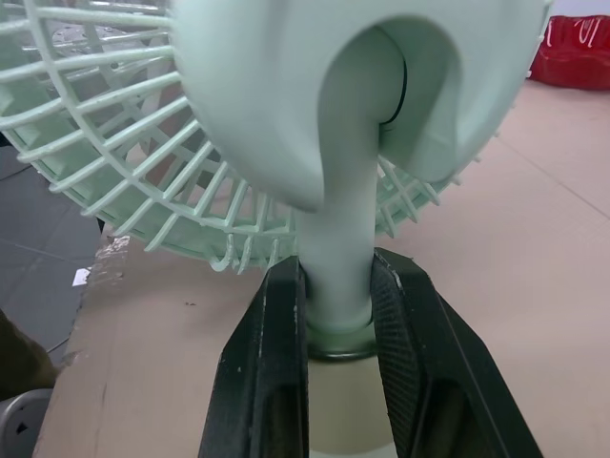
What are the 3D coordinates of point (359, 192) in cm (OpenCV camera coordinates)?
(1.1, -0.7, 7.4)

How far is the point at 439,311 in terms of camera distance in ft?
0.222

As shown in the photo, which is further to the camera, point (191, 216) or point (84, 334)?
point (84, 334)

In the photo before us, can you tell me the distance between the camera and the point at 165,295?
0.815 feet

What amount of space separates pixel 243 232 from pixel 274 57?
0.049 meters

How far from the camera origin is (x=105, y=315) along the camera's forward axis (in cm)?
23.9

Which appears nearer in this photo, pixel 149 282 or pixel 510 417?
pixel 510 417

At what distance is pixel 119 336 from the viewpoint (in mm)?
225

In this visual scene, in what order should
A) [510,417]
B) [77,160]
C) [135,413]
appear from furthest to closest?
[135,413]
[77,160]
[510,417]

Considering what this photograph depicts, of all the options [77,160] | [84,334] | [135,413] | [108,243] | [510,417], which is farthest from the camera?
[108,243]

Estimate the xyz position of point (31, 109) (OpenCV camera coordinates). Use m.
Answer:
(-0.053, -0.023, 0.071)

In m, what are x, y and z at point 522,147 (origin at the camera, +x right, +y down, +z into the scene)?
(0.211, -0.080, 0.360)

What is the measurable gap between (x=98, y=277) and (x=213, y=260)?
210 mm

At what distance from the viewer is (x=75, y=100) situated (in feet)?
0.234

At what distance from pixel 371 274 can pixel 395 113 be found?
3.9 centimetres

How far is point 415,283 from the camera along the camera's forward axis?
0.072m

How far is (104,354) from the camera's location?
21.6 centimetres

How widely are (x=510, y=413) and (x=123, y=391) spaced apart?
0.650 feet

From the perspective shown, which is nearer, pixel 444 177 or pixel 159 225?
pixel 444 177

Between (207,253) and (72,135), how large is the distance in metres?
0.041

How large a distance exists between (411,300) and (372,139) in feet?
0.099

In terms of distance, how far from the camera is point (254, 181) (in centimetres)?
6.2

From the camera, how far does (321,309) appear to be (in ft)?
0.297
